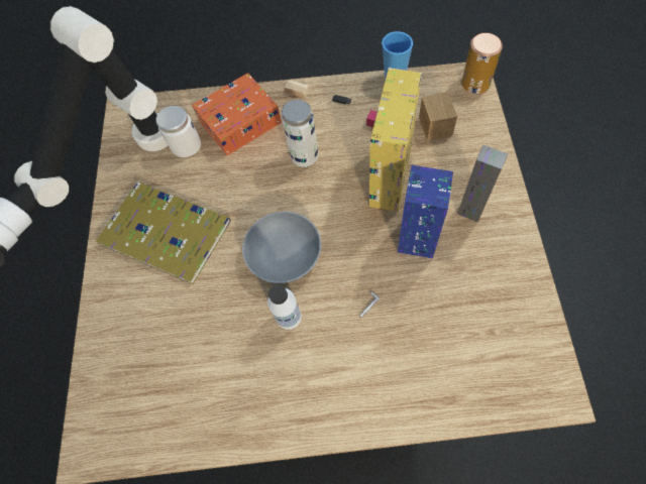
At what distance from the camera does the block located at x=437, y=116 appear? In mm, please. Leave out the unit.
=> 1028
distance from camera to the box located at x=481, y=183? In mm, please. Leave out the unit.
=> 872
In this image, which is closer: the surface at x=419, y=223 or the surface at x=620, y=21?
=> surface at x=419, y=223
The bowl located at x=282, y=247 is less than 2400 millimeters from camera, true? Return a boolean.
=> True
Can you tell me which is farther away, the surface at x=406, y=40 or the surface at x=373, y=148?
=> surface at x=406, y=40
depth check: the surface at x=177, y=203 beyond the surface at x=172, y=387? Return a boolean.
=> True
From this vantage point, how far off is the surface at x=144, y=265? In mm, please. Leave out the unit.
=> 1005
